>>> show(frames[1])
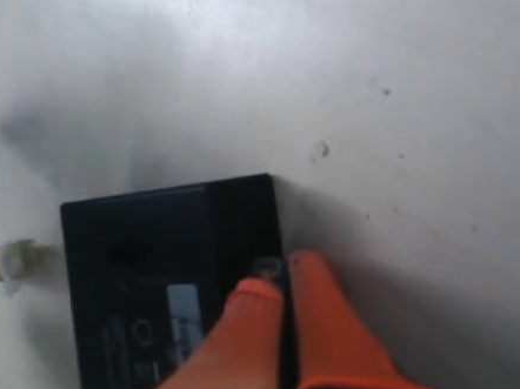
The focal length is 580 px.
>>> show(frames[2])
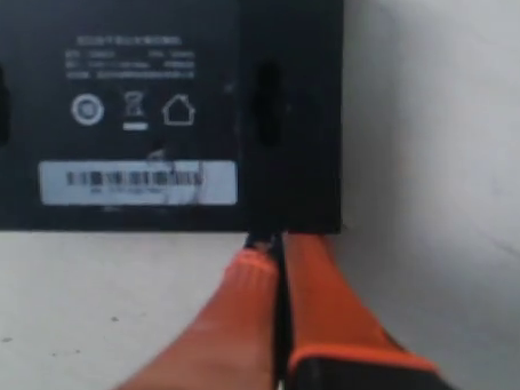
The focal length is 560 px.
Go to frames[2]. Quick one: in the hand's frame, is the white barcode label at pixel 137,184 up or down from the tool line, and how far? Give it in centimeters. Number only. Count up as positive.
2.0
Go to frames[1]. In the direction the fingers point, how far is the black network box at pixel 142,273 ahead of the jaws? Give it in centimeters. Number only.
0.8
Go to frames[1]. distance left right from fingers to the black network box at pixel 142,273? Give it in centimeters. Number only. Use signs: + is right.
-3.2
